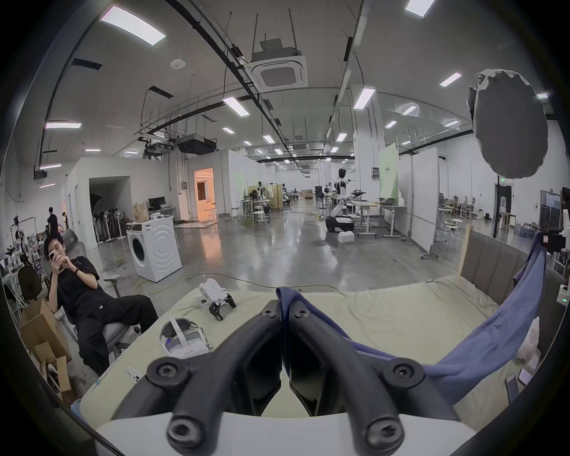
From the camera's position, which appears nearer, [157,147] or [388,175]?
[388,175]

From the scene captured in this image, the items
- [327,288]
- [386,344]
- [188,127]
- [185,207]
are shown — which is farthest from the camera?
[185,207]

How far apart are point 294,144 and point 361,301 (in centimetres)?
743.5

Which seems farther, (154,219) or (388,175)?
(388,175)

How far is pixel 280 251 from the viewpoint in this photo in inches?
119.56

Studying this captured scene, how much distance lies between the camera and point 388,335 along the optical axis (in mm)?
549

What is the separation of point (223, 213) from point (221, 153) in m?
2.47

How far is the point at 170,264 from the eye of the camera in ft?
6.74

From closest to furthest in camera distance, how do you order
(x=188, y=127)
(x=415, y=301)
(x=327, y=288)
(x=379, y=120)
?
(x=415, y=301)
(x=327, y=288)
(x=379, y=120)
(x=188, y=127)

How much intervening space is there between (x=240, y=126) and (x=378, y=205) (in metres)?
6.06

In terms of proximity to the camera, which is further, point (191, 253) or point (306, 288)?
point (191, 253)

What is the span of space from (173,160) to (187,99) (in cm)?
291.8

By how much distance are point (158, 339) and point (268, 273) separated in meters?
1.76

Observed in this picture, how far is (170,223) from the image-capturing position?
6.847 ft

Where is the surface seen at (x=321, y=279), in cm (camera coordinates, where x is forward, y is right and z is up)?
(199.3, 44.3, -63.7)

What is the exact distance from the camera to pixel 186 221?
6.31 m

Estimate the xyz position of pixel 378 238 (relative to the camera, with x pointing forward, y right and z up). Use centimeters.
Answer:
(332.4, 203.6, -22.9)

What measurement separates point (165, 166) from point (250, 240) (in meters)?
5.68

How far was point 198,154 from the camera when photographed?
20.592ft

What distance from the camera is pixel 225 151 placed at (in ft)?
20.15

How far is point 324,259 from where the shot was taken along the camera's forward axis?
8.493 ft

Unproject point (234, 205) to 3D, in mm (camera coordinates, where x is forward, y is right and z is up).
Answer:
(6542, -2023, 906)

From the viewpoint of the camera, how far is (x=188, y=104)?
3987 millimetres
